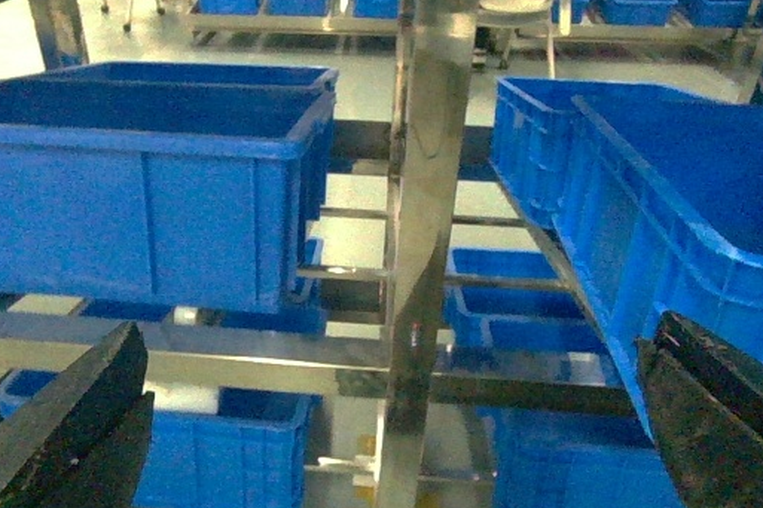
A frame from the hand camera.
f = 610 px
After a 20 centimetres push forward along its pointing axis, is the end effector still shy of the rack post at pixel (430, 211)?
yes
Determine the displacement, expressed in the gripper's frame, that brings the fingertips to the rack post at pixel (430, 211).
right by 5.3 centimetres, down by 15.2 centimetres and forward by 29.6 centimetres
